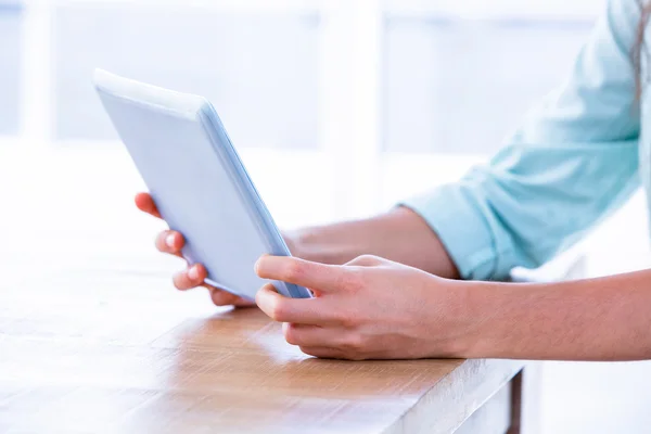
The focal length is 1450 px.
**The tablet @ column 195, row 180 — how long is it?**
approximately 24.0 centimeters

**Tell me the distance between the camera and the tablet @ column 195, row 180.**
approximately 115.3 centimeters

